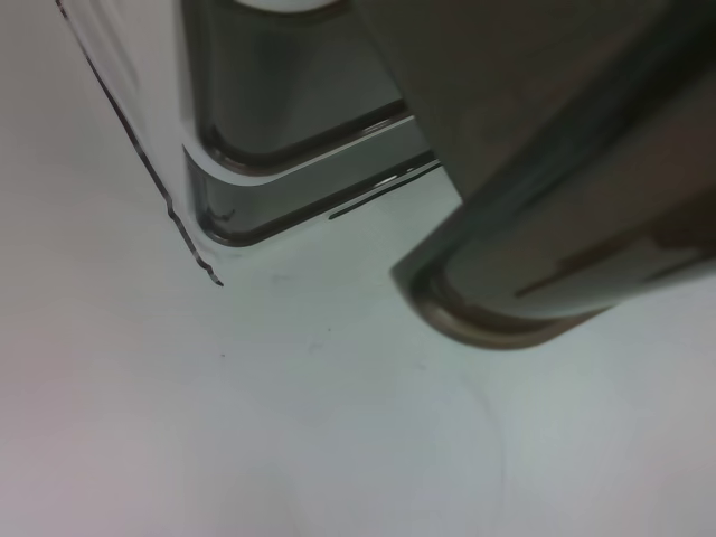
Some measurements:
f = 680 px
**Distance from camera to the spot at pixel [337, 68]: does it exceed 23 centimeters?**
no

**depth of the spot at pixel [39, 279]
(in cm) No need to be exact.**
30

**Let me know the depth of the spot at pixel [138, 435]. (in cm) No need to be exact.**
30

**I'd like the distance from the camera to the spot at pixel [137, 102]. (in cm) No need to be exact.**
28

